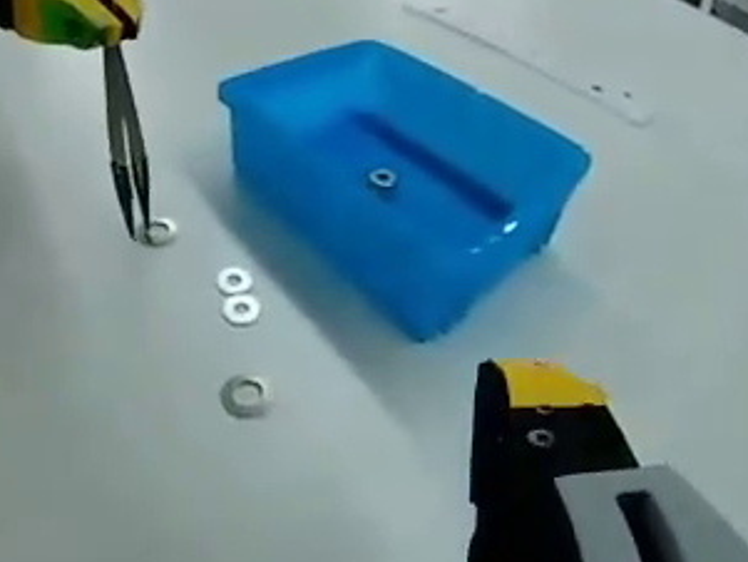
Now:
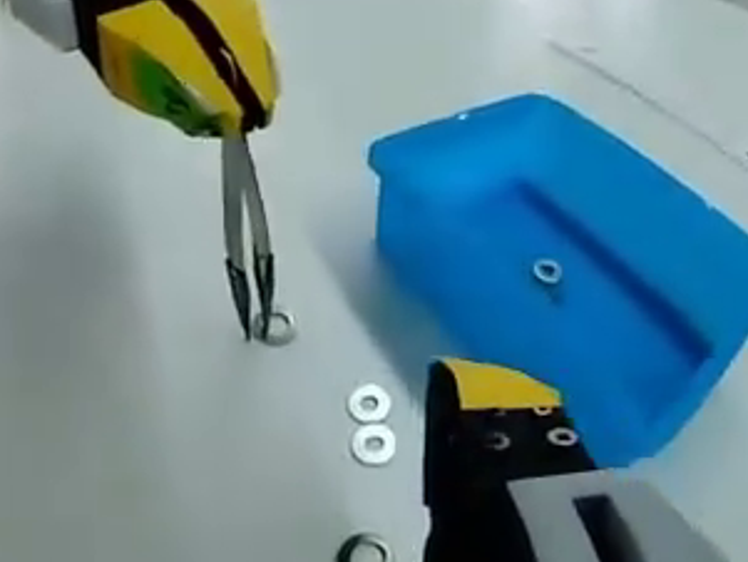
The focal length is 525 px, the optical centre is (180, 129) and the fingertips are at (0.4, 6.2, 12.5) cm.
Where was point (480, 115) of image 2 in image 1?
[318, 58]
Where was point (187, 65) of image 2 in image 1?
out of view
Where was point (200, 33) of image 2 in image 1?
out of view
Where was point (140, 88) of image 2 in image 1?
[45, 25]
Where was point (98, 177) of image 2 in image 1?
out of view
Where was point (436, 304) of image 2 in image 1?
[284, 205]
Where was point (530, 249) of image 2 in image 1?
[367, 162]
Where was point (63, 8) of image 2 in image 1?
out of view
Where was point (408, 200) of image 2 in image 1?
[257, 127]
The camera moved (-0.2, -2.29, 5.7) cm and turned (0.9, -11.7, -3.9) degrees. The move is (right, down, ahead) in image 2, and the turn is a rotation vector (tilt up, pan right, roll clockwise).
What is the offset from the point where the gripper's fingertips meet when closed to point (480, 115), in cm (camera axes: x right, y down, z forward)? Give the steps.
In image 1: (318, 58)
Lens distortion: large, but it has little effect on this depth
Without the rotation = (318, 58) rotated by (-0.9, 11.7, 3.9) degrees = (445, 75)
Disparity in y = 75 - 115 = -40 px
Pixels from centre = 75 - 129 = -54 px
Depth = (focal length * move down - pixels from centre * move ahead) / disparity = (525 * (-2.29) - (-54) * 5.7) / (-40) = (-1202.25 - (-307.8)) / (-40) = -894.45 / (-40) = 22.4 cm
Right of the camera ~ 14.5 cm
Down from the camera ~ -0.7 cm
From the fingertips = (right, down, depth) - fingertips = (14.5, -0.7, 22.4) - (0.4, 6.2, 12.5) = (14.1, -6.9, 9.9) cm
Between the fingers? no
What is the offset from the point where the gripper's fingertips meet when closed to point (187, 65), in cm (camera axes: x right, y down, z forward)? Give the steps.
In image 1: out of view, so can't triangulate
Estimated depth ~ 13.6 cm
Right of the camera = (x - centre x) * depth / focal length = (187 - 180) * 13.6 / 525 = 0.2 cm
Down from the camera = (y - centre y) * depth / focal length = (65 - 129) * 13.6 / 525 = -1.7 cm
From the fingertips = (right, down, depth) - fingertips = (0.2, -1.7, 13.6) - (0.4, 6.2, 12.5) = (-0.2, -7.9, 1.1) cm
Between the fingers? no
